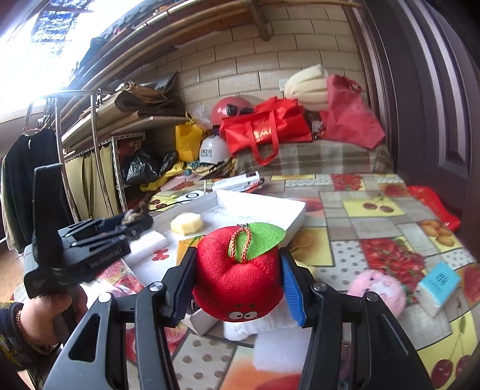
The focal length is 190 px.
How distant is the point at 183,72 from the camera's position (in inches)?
40.92

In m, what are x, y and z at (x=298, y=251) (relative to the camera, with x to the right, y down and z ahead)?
(0.095, 0.077, 0.276)

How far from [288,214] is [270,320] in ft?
0.844

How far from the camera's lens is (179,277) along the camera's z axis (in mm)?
84

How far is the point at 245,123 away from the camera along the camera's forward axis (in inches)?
30.55

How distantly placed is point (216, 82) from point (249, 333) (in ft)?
4.185

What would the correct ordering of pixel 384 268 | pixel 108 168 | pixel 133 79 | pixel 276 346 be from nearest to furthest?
pixel 276 346 → pixel 384 268 → pixel 108 168 → pixel 133 79

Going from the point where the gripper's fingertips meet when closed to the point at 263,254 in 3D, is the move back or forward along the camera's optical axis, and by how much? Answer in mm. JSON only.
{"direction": "back", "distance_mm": 23}

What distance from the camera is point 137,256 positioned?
0.911 ft

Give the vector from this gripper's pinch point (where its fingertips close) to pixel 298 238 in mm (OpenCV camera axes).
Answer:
(104, 26, 180)

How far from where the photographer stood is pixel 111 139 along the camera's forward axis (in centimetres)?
88.9

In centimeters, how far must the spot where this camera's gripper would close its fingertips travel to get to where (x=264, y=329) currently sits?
7.4

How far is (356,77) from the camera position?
29.36 inches

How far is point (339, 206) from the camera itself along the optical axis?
39.7 cm

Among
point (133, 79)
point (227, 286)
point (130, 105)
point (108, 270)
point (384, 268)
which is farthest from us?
point (133, 79)

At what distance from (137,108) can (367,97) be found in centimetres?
122.3

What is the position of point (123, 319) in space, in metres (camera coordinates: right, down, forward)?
(-0.053, 0.054, 0.061)

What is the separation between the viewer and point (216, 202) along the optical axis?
1.606 ft

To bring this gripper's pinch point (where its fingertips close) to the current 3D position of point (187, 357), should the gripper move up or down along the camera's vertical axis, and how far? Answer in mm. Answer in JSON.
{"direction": "down", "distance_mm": 113}

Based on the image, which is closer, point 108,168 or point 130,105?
point 130,105

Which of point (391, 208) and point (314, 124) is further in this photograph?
point (314, 124)

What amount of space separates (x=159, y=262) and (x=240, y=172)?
0.644 meters

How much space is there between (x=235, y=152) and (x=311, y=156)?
1.119 feet

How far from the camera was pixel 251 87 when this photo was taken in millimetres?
979

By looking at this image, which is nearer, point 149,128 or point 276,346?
point 276,346

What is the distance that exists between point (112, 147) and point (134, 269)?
997 millimetres

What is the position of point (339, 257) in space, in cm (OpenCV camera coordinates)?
(15.2, 8.2, 24.1)
